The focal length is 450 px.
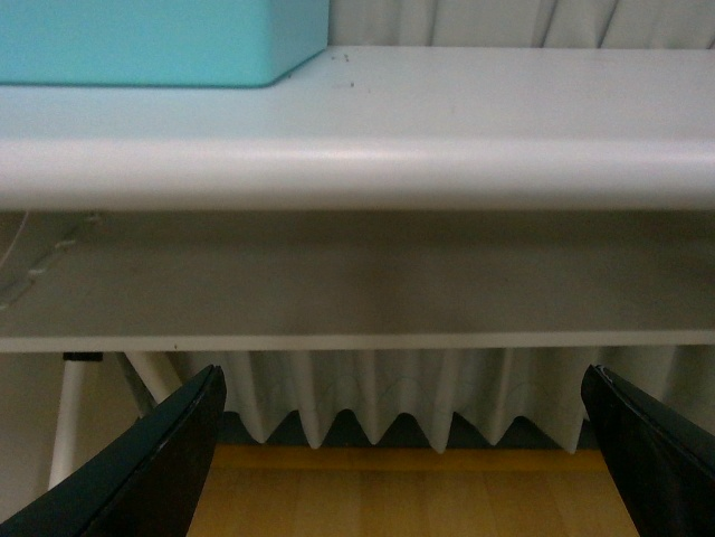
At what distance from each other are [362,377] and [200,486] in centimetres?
74.6

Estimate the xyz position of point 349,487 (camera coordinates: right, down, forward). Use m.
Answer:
(-0.015, 0.387, 0.811)

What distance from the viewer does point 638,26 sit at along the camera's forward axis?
520 millimetres

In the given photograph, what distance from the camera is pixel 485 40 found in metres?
0.53

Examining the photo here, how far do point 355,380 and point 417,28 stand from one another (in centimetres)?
59.3

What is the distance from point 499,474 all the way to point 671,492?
847 mm

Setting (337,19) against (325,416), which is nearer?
(337,19)

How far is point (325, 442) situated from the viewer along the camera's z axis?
2.823ft

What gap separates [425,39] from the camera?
1.754 feet

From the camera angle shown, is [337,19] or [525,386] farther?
[525,386]

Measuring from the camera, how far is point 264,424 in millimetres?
856

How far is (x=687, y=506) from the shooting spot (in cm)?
7.2

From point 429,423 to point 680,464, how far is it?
82.3cm

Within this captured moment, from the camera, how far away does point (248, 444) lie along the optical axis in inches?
33.80

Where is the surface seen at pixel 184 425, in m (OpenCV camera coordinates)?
(-0.031, 0.027, 0.080)

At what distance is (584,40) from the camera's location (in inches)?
21.45

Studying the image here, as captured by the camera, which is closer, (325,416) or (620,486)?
(620,486)
